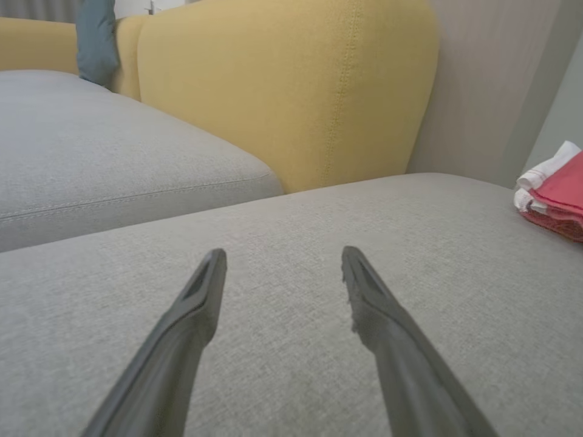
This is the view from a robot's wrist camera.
**For this photo, is the point at (488, 306) or the yellow backrest located at (288, 91) closer to the camera?**
the point at (488, 306)

**What is the distance between the camera and the point at (209, 50) in inches?**
about 30.0 in

**Is the point at (418, 374) in front of the point at (439, 85), as seen from the camera?**
yes

**Next: the point at (3, 376) or the point at (175, 394), which is closer to the camera?**
the point at (175, 394)

**Could you work out the distance between the point at (488, 306) and the yellow backrest located at (288, 91) in inches?**
about 19.8 in

**Has the point at (563, 268) got more than 4 in of space between it and the camera?**
yes

**distance the point at (563, 268) and the point at (175, 394)
Measure in inches.**
about 12.3 in

